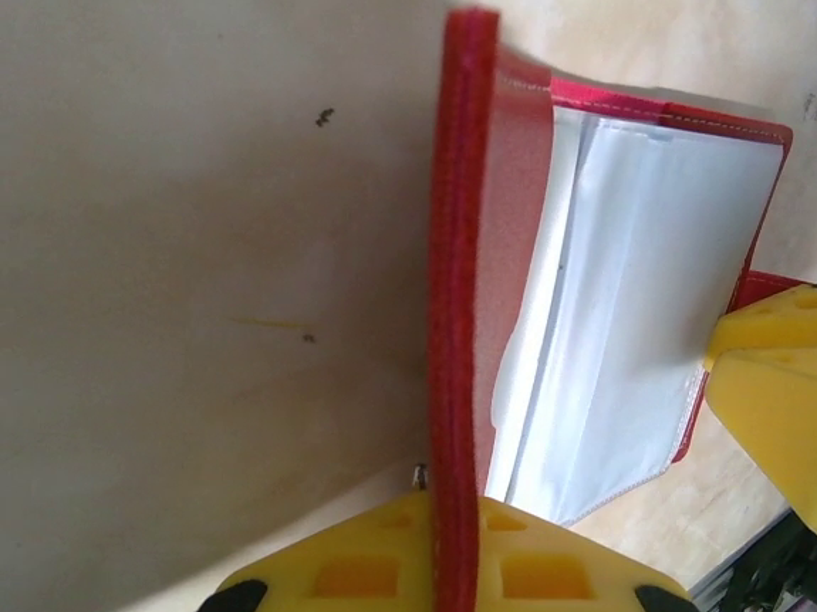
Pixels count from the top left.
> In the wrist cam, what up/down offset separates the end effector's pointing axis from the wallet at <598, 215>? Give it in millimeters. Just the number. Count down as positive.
-43
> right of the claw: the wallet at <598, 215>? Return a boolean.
True
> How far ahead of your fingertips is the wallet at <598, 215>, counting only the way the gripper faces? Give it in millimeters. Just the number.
37
